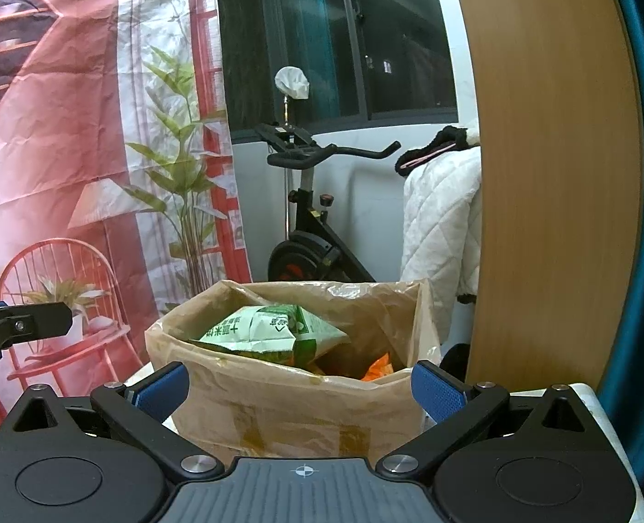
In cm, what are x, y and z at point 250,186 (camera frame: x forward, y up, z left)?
(170.7, 38.8, 36.2)

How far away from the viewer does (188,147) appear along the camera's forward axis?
1.11 meters

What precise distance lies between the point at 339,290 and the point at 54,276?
35.75 inches

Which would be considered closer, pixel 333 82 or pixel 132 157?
pixel 132 157

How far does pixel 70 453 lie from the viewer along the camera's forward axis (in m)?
0.05

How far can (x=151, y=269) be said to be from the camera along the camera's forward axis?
108.3 cm

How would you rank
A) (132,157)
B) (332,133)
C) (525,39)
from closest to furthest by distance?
(525,39), (132,157), (332,133)

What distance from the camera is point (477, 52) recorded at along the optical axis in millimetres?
482

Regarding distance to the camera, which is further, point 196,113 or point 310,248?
point 310,248

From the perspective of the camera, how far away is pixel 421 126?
4.311ft

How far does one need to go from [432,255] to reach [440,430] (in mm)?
839

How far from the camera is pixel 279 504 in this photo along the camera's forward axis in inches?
1.76

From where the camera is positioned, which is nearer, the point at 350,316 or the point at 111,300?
the point at 350,316

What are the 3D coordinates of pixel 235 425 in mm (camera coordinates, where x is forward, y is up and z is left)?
(332, -176, 92)

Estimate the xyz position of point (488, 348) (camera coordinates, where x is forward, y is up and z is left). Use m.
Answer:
(0.692, -0.190, -0.376)

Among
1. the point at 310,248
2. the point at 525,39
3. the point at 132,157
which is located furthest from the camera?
the point at 310,248

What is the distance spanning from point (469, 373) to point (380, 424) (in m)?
0.57

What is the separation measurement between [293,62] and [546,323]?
1.89 metres

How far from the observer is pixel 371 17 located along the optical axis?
4.798 feet

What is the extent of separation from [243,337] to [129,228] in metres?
0.84

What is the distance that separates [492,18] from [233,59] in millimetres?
1646

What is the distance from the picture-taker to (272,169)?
1648 mm

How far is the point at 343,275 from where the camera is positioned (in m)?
1.43
